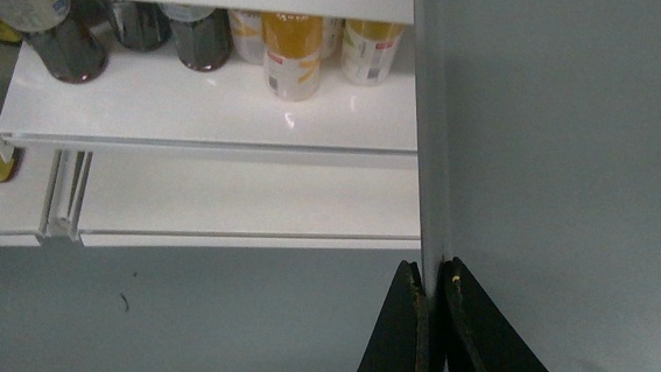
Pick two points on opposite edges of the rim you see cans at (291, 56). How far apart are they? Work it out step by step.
Actual size ~ 6.2 cm
Opposite edges: (264, 56), (321, 56)
Size in the image = 321 - 264 = 57 px
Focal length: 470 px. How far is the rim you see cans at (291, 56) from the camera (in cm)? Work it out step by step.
Distance from the camera = focal length * actual size / size in the image = 470 * 6.2 / 57 = 51.1 cm
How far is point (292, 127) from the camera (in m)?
0.565
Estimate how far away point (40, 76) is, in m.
0.535
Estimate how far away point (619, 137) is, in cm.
11.8
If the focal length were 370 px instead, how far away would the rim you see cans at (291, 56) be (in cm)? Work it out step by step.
Distance from the camera = focal length * actual size / size in the image = 370 * 6.2 / 57 = 40.2 cm
